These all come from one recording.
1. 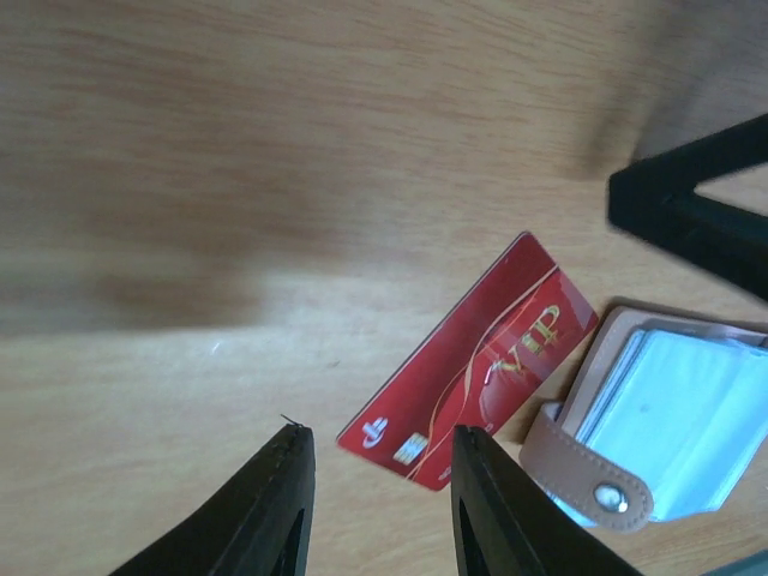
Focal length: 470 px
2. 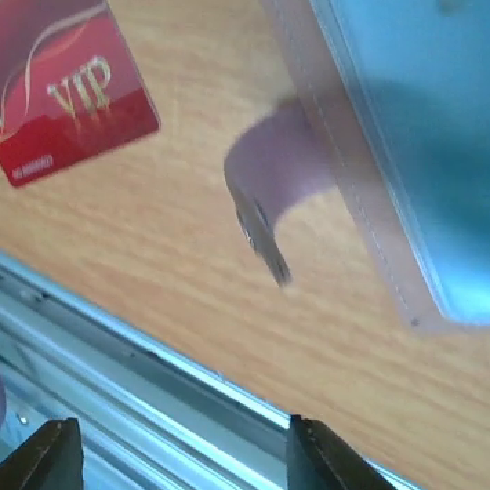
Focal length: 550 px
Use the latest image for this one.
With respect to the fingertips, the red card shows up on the left side of the frame.
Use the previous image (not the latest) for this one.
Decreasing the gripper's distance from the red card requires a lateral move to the right.
